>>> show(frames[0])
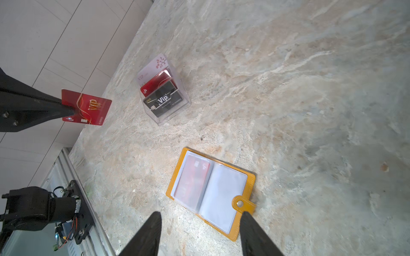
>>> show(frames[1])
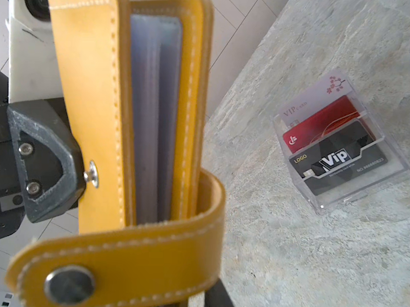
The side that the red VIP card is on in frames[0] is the left.
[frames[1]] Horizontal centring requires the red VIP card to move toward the left.
